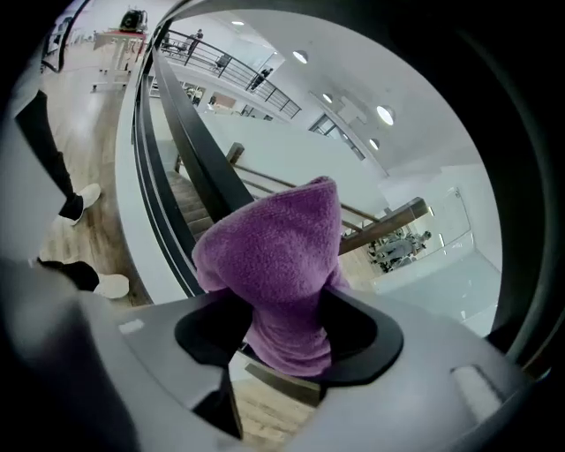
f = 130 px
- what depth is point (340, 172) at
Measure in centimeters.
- That's 132.3 centimeters.
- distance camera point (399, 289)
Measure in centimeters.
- It's about 200.9 centimeters away.
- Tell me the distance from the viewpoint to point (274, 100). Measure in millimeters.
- Close to 4938 millimeters.
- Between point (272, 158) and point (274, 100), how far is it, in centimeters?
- Just about 586.6 centimeters.
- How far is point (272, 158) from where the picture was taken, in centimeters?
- It's about 167.3 centimeters away.
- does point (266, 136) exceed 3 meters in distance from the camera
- No
